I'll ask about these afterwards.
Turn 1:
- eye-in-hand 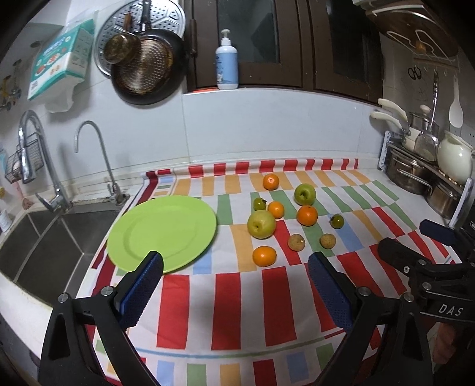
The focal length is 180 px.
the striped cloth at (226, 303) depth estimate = 21.3 centimeters
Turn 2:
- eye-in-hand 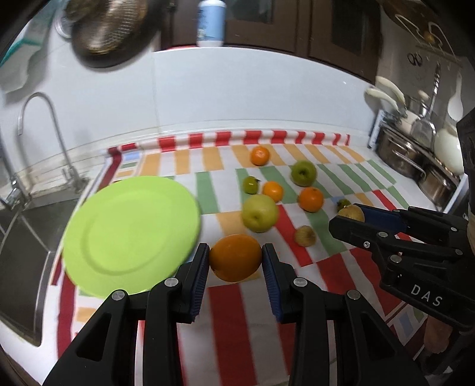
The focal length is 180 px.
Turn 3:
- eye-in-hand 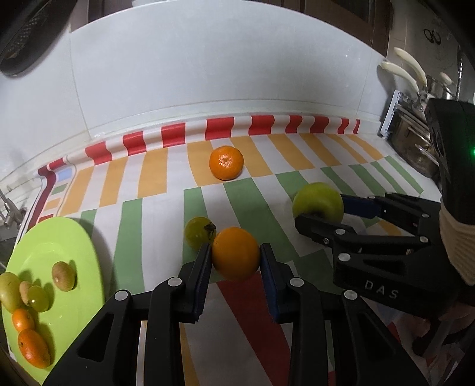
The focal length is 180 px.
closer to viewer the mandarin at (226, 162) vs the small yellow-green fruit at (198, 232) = the small yellow-green fruit
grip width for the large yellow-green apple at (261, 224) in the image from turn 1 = 4.9 centimeters
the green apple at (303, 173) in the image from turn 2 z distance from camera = 30.7 centimeters
